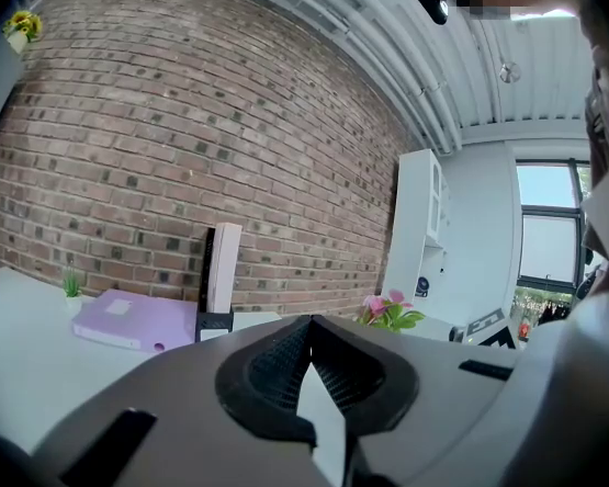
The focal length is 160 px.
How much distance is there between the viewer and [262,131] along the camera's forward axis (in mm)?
594

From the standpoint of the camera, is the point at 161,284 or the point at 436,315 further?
the point at 436,315

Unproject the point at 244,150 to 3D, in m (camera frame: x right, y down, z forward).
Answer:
(-0.239, -0.360, 0.569)

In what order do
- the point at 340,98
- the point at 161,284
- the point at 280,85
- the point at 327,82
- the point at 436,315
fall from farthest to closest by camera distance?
1. the point at 436,315
2. the point at 340,98
3. the point at 327,82
4. the point at 280,85
5. the point at 161,284

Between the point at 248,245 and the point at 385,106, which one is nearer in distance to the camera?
the point at 248,245

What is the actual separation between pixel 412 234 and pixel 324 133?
0.876 m

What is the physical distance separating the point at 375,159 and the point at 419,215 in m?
0.510

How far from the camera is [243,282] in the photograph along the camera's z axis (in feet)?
2.100

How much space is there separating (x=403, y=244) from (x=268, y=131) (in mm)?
1092

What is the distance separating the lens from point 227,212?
1.880 ft

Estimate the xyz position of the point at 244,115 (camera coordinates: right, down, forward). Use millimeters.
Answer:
(-250, -514, 539)

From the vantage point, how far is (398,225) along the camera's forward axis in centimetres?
111.1

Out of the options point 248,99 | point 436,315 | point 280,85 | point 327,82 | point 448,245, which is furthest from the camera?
point 448,245

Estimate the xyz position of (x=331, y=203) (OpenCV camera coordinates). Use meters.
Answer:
(0.147, -0.214, 0.856)

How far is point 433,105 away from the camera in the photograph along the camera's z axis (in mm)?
1100

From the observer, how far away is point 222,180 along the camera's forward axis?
21.42 inches

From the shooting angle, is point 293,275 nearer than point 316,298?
Yes

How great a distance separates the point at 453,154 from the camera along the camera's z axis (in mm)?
1557

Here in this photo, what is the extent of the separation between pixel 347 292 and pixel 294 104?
1106 mm

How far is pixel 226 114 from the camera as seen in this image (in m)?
0.501

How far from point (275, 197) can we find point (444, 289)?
1994 millimetres

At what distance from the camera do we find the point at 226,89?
0.473 metres

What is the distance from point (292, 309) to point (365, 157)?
104.2 centimetres
